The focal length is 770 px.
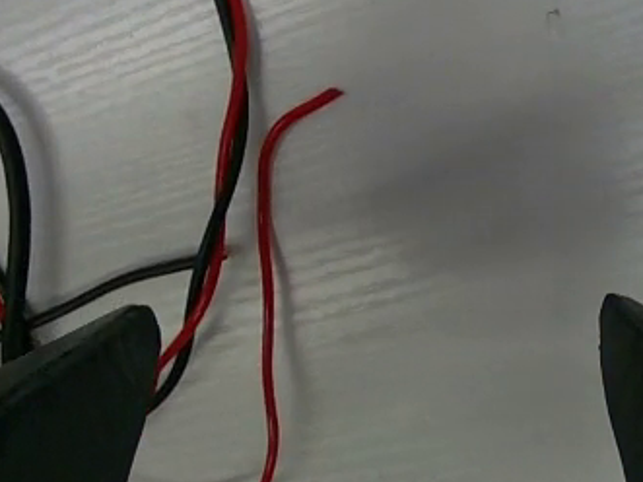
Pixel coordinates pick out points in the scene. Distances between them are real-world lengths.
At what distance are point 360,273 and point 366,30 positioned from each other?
6.2 cm

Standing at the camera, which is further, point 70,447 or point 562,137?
point 562,137

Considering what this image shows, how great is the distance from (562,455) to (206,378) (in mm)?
101

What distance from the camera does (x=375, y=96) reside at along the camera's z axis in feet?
0.611

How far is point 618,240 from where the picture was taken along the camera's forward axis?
0.609ft

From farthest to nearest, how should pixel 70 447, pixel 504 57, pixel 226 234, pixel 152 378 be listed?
pixel 226 234
pixel 504 57
pixel 152 378
pixel 70 447

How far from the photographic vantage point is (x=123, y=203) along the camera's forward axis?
20.7 cm

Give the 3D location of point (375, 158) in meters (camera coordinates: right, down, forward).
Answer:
(0.014, -0.021, 0.191)

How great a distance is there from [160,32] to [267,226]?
55 millimetres

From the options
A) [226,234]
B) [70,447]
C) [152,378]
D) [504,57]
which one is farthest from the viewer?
[226,234]

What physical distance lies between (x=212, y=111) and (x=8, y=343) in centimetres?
8.8

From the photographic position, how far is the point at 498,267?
0.194 meters

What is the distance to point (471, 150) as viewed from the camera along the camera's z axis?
7.32 inches

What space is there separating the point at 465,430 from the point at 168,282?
0.296 ft

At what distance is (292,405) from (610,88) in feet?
0.392

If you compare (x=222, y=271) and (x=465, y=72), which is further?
(x=222, y=271)

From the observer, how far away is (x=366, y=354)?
0.683 ft

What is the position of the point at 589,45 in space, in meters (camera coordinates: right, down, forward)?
(0.063, -0.046, 0.173)

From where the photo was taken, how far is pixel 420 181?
191 mm

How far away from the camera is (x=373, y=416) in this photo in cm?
21.4

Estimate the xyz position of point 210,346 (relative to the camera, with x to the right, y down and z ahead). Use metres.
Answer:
(-0.030, 0.029, 0.216)

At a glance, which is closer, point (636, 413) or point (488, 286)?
point (636, 413)

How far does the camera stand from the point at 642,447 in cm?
12.1
